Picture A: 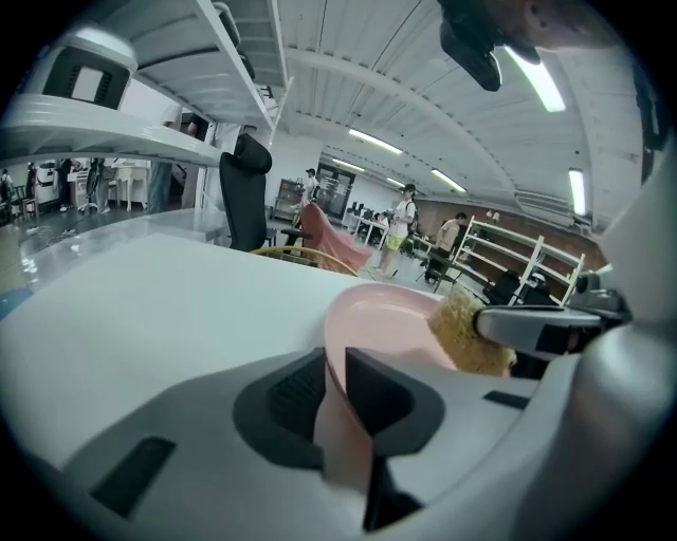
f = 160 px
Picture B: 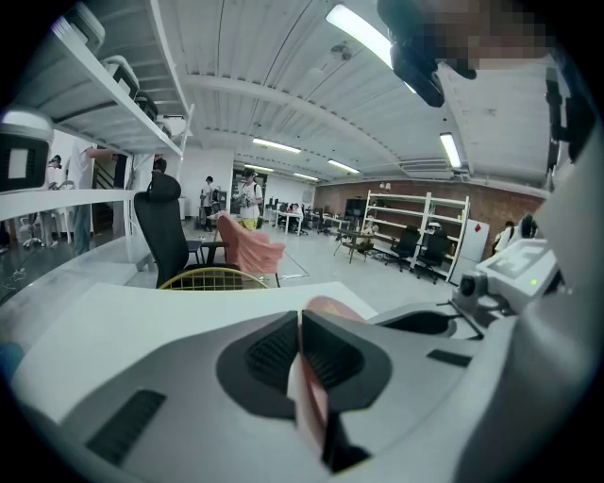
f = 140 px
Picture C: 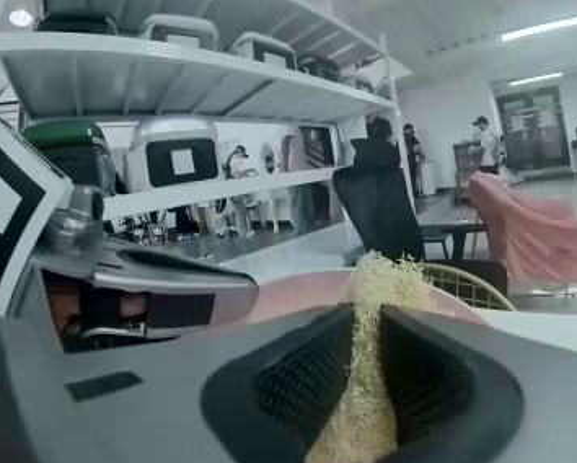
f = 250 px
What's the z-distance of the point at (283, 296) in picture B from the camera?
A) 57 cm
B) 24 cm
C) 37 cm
C
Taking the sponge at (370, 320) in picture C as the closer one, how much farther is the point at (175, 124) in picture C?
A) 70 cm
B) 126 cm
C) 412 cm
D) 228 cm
A
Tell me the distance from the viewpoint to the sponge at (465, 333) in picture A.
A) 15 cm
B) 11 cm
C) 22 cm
B
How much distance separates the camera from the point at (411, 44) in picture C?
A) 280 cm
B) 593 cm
A
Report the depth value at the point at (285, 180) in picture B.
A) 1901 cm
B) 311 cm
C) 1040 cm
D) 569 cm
D
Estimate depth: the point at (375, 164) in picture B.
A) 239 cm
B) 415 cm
B
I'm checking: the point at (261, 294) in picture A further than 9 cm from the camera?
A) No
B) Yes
B
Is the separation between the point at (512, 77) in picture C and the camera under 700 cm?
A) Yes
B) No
A
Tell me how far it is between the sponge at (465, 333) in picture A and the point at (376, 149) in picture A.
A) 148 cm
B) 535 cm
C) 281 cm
B
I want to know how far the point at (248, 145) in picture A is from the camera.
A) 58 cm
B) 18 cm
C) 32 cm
A
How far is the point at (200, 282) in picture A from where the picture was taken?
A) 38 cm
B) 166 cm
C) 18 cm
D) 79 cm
C
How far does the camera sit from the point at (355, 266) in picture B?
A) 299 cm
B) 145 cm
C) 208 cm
A
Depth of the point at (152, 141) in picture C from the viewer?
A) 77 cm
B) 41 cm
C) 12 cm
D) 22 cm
A
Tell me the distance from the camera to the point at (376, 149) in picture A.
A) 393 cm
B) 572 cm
A
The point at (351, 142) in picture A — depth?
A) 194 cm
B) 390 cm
B
